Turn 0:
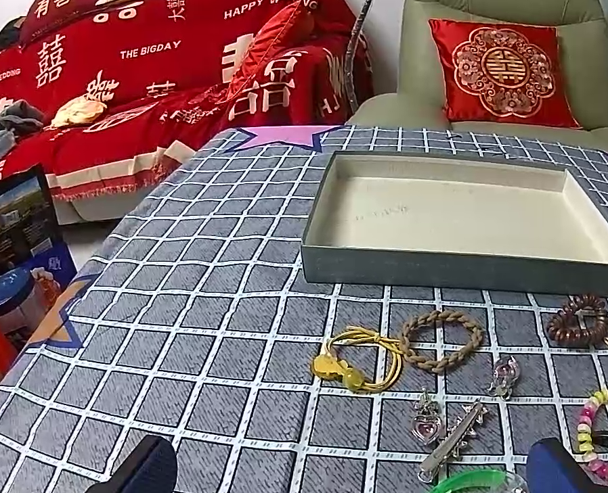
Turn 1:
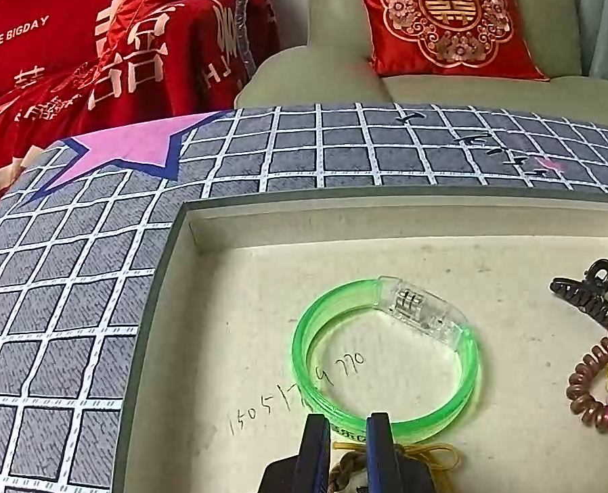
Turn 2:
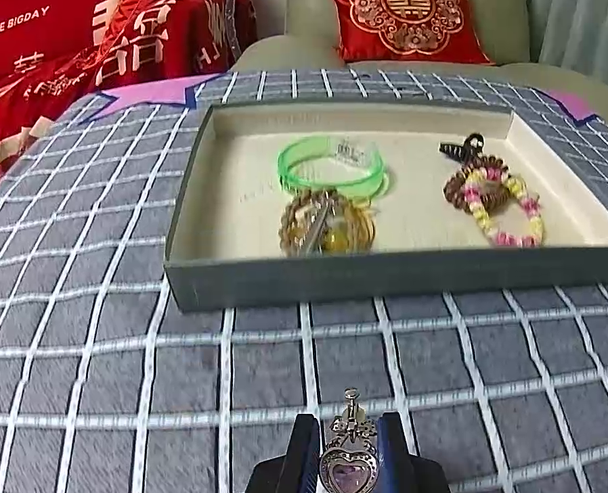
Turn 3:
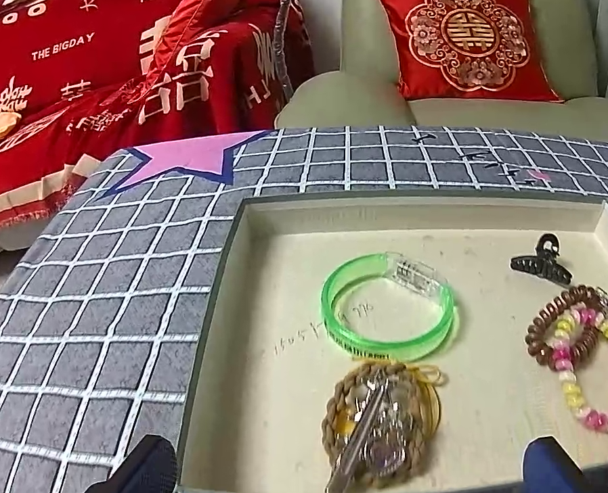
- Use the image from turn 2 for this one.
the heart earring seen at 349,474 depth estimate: 0.109 meters.
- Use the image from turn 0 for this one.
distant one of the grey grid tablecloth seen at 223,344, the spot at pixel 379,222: The spot at pixel 379,222.
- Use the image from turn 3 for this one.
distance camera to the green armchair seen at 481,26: 0.862 meters.
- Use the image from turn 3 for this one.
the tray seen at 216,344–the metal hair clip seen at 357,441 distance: 0.090 meters.
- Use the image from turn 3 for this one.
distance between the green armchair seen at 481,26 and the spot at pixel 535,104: 0.235 meters.
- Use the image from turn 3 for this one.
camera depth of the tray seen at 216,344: 0.211 meters.
